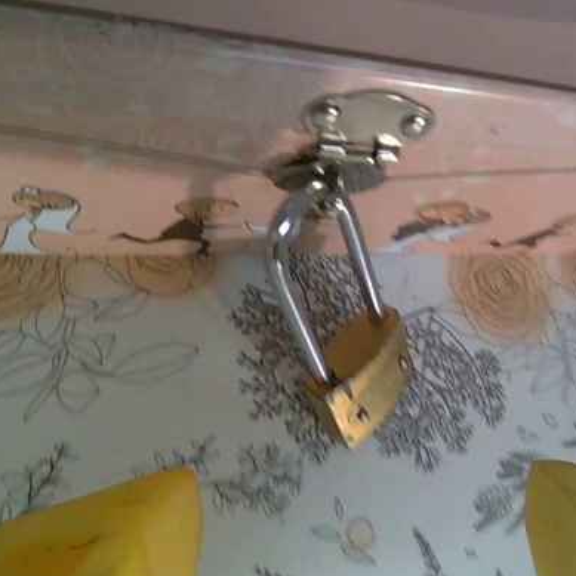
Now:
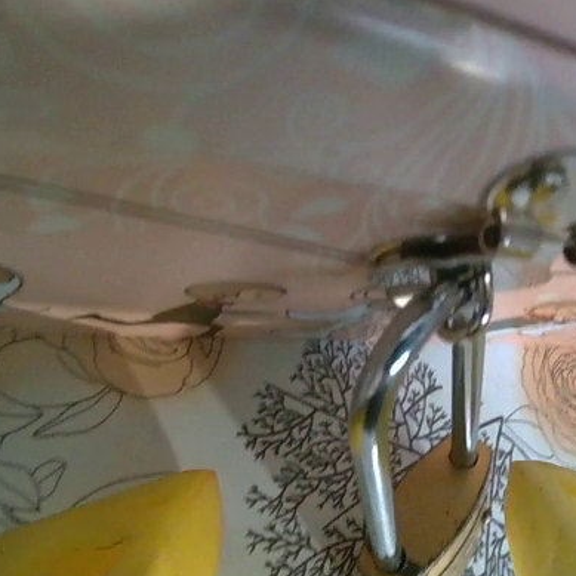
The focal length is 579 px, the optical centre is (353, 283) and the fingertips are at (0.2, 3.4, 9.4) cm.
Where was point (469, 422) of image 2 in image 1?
[370, 284]
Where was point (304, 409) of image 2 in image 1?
[275, 301]
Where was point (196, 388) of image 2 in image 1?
[198, 289]
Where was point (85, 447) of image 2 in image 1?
[126, 327]
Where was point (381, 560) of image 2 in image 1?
[320, 380]
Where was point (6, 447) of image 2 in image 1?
[78, 326]
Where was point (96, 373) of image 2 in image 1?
[130, 280]
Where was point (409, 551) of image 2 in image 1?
[337, 373]
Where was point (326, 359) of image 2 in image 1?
[290, 267]
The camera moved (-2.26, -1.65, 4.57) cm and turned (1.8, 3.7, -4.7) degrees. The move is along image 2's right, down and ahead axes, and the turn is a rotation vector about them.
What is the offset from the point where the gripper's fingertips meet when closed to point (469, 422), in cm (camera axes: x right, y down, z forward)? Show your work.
In image 1: (370, 284)
Lens distortion: small
With the camera's turn undone = (370, 284) rotated by (-1.8, -3.7, 4.7) degrees = (332, 302)
Disparity in x = 332 - 469 = -137 px
Pixels from centre = 332 - 353 = -21 px
Depth = (focal length × move right - pixels from centre × move ahead) / disparity = (579 × (-2.26) - (-21) × 4.57) / (-137) = (-1308.54 - (-95.97)) / (-137) = -1212.57 / (-137) = 8.9 cm
Right of the camera = (x - centre x) × depth / focal length = (469 - 353) × 8.9 / 579 = 1.8 cm
Down from the camera = (y - centre y) × depth / focal length = (422 - 283) × 8.9 / 579 = 2.1 cm
From the fingertips = (right, down, depth) - fingertips = (1.8, 2.1, 8.9) - (0.2, 3.4, 9.4) = (1.6, -1.3, -0.5) cm
Between the fingers? maybe
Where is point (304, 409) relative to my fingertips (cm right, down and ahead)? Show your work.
In image 1: (275, 301)
Lens distortion: small
With the camera's turn undone = (275, 301) rotated by (-1.8, -3.7, 4.7) degrees = (234, 311)
Disparity in y = 311 - 409 = -98 px
Pixels from centre = 311 - 283 = 28 px
Depth = (focal length × move down - pixels from centre × move ahead) / disparity = (579 × (-1.65) - 28 × 4.57) / (-98) = (-955.35 - 127.96) / (-98) = -1083.31 / (-98) = 11.1 cm
Right of the camera = (x - centre x) × depth / focal length = (304 - 353) × 11.1 / 579 = -0.9 cm
Down from the camera = (y - centre y) × depth / focal length = (409 - 283) × 11.1 / 579 = 2.4 cm
From the fingertips = (right, down, depth) - fingertips = (-0.9, 2.4, 11.1) - (0.2, 3.4, 9.4) = (-1.1, -1.0, 1.7) cm
Between the fingers? no
